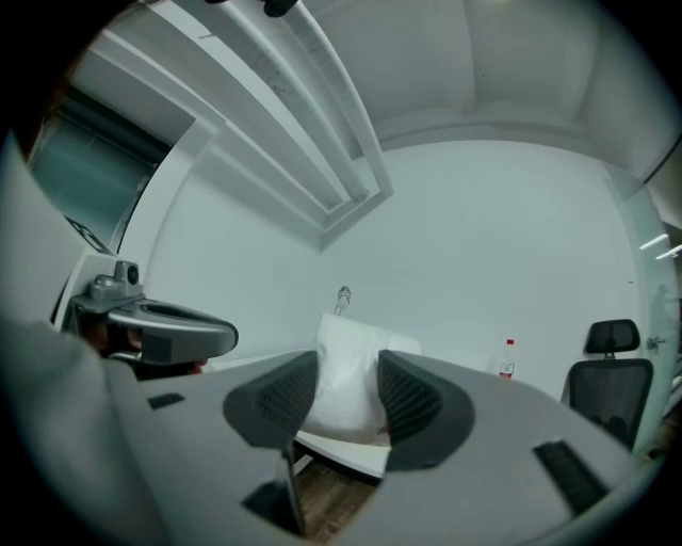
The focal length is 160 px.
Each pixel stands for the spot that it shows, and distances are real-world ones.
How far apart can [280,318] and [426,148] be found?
162.1 centimetres

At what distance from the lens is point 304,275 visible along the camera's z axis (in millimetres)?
1049

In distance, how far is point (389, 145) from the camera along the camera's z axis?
1.391 m

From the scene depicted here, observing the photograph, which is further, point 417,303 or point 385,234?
point 385,234

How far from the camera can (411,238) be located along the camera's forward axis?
35.72 inches

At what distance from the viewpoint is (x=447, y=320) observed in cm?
70.9

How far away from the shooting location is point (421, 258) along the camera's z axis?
33.53 inches

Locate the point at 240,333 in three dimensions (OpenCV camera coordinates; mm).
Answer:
(-492, 293, 659)

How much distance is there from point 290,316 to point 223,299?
41.3cm

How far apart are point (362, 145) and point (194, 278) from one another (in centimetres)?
101.3

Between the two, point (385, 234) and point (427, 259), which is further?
point (385, 234)

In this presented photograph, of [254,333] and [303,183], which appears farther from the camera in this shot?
[303,183]

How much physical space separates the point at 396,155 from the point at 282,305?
4.713ft

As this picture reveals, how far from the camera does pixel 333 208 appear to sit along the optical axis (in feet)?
4.218

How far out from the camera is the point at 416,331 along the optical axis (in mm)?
766

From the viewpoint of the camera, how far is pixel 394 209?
1.015m

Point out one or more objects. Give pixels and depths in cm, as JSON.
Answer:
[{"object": "wad", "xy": [357, 332], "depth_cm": 13.0}]

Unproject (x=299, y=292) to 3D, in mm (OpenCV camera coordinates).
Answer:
(-284, 137, 1009)
